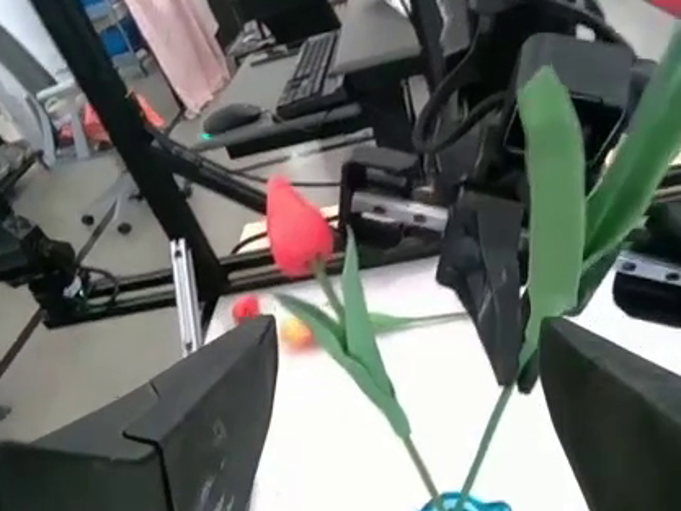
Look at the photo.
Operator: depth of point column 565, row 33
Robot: about 0.25m
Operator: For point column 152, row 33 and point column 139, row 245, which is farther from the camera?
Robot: point column 152, row 33
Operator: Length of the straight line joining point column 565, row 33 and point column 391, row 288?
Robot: about 0.44m
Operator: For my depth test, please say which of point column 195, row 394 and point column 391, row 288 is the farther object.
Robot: point column 391, row 288
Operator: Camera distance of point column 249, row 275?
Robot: about 0.76m
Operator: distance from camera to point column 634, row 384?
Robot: about 0.07m
